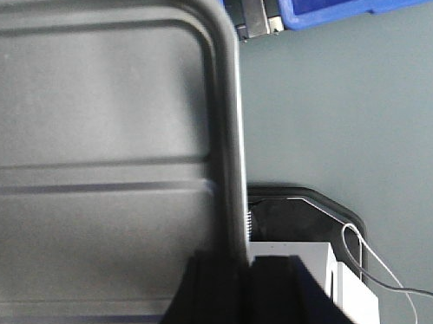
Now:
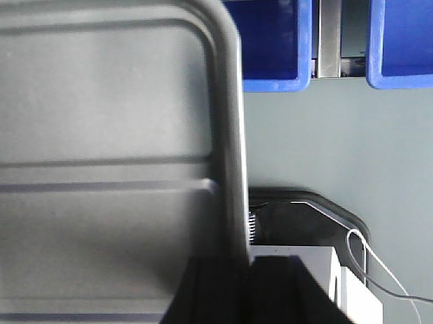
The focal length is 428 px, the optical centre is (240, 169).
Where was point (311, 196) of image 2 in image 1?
[307, 191]
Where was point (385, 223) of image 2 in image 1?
[380, 218]
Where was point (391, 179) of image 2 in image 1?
[385, 174]
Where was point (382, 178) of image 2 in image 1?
[376, 173]
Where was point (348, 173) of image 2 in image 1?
[341, 169]
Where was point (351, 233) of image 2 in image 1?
[346, 228]
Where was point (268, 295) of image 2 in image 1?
on the gripper
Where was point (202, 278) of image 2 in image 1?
on the gripper
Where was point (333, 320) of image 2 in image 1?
on the gripper
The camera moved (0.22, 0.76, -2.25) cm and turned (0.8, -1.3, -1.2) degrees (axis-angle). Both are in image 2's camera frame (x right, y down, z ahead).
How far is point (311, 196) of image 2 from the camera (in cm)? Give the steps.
Match in image 1: (307, 191)
Lens distortion: small
Without the rotation = (307, 191) rotated by (-0.8, 1.3, 1.2) degrees = (317, 199)
Disparity in x = 317 - 311 = 6 px, too small to triangulate
Depth by eye ≈ 105.5 cm
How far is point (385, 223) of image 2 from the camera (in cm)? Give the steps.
Match in image 1: (380, 218)
Lens distortion: small
Without the rotation = (380, 218) rotated by (-0.8, 1.3, 1.2) degrees = (390, 228)
Disparity in x = 390 - 385 = 5 px, too small to triangulate
Depth by eye ≈ 98.5 cm
